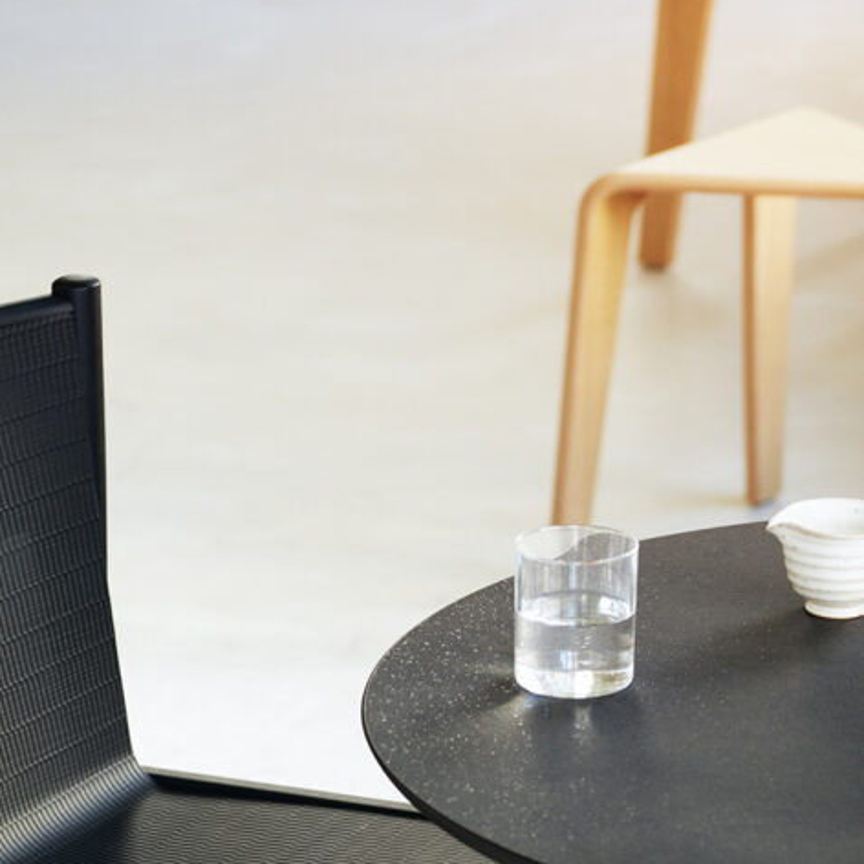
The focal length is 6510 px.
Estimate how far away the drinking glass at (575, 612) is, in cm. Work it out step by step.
Opposite edges: (575, 524), (575, 700)
Actual span ≈ 10.8 cm
Span in the image = 700 − 524 = 176 px
Depth = focal length × actual span ÷ span in the image = 6510 × 10.8 ÷ 176 = 399.5 cm
